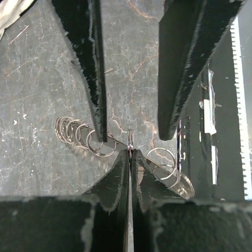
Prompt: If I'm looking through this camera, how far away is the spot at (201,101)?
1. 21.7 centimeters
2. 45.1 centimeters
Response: 2

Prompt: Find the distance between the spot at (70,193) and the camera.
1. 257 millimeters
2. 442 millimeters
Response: 2

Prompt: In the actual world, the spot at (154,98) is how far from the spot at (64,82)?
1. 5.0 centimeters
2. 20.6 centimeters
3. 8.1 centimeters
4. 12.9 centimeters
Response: 2

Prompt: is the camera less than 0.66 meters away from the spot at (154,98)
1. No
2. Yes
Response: 2

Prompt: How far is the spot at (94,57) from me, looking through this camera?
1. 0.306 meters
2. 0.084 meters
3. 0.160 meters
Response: 2

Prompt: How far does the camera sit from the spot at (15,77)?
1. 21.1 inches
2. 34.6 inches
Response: 1

